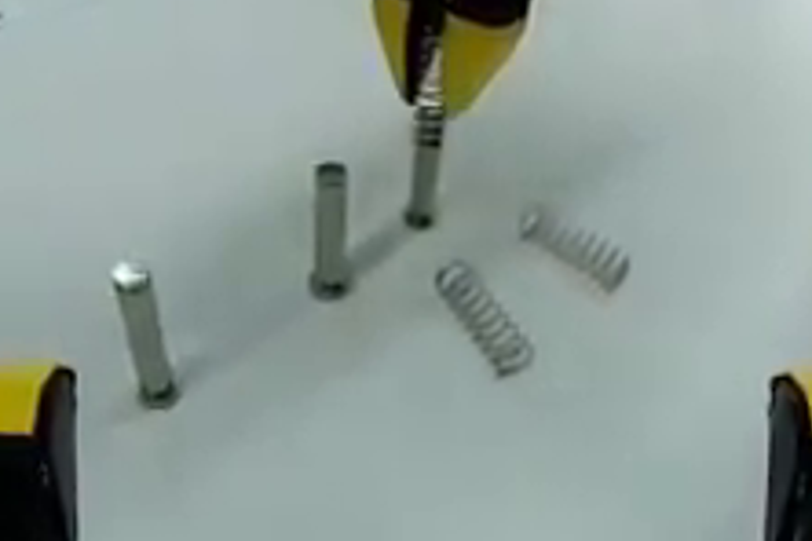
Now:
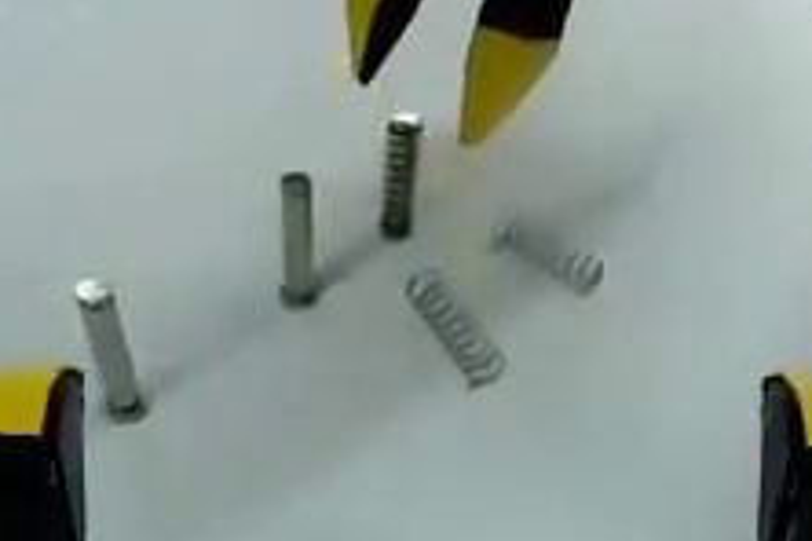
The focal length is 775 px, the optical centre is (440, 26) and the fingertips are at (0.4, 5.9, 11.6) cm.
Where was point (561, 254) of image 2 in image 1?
[588, 247]
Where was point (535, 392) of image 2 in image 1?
[559, 384]
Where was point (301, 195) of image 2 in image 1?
[336, 185]
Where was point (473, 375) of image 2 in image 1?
[501, 365]
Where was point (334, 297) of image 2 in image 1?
[364, 287]
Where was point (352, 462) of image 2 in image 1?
[382, 449]
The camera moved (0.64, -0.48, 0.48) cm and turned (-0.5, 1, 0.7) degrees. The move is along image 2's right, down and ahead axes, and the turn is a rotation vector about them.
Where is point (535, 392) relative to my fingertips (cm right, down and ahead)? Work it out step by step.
In image 1: (559, 384)
Lens distortion: too large to triangulate
Depth ≈ 25.7 cm
Right of the camera ≈ 3.5 cm
Down from the camera ≈ 13.3 cm
From the fingertips = (right, down, depth) − fingertips = (3.5, 13.3, 25.7) − (0.4, 5.9, 11.6) = (3.1, 7.4, 14.1) cm
If I closed now, would that point be between the fingertips? no
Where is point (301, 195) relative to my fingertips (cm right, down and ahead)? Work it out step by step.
In image 1: (336, 185)
Lens distortion: too large to triangulate
Depth ≈ 26.6 cm
Right of the camera ≈ -4.9 cm
Down from the camera ≈ 6.0 cm
From the fingertips = (right, down, depth) − fingertips = (-4.9, 6.0, 26.6) − (0.4, 5.9, 11.6) = (-5.3, 0.1, 15.0) cm
If I closed now, would that point be between the fingertips? no
